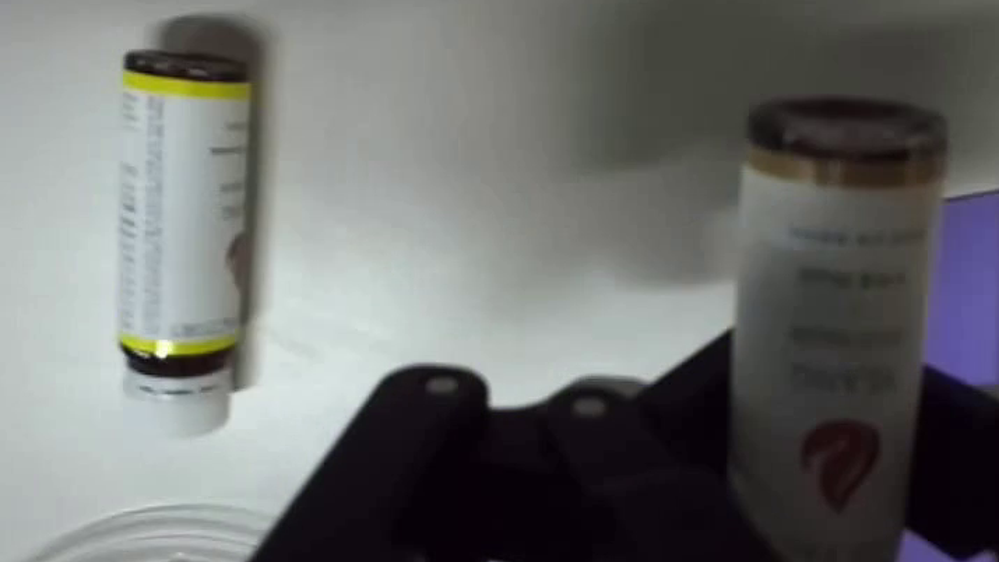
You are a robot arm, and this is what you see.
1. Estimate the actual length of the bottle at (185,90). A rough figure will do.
8 cm
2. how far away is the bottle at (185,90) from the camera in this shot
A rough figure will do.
20 cm
